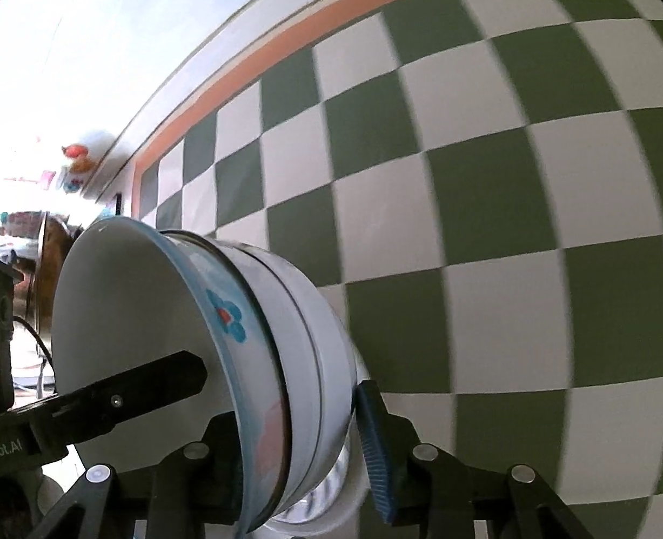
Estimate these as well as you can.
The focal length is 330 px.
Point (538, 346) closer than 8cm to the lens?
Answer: no
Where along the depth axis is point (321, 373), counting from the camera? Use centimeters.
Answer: 9.9cm
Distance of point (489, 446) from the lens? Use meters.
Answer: 0.155m
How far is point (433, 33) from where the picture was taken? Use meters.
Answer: 0.196m
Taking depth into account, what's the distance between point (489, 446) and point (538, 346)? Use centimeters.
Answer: 6.2cm
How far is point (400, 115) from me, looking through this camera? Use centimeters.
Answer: 20.9cm
